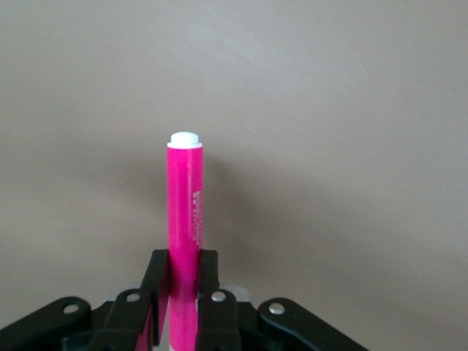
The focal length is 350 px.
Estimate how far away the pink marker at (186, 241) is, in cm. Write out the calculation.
Physical span ≈ 1.5 cm
Opposite edges: (168, 241), (202, 241)
Span in the image = 202 - 168 = 34 px
Depth = focal length * physical span / span in the image = 350 * 1.5 / 34 = 15.4 cm
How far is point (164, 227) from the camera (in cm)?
25.8
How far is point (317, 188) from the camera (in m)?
0.246
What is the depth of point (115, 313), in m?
0.108
